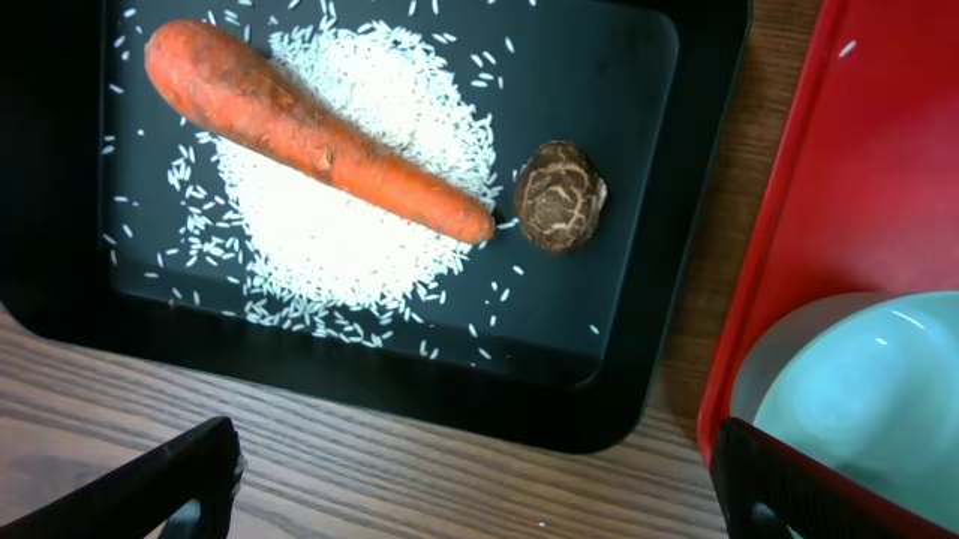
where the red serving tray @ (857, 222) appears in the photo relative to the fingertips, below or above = Above.
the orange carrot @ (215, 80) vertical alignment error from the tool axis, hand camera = 57 mm up.
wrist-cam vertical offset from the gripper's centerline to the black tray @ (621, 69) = 59 mm up.
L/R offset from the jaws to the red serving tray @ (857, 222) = 157 mm to the right.
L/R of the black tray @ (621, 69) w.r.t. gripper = Right.
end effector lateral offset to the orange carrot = 96 mm to the left.
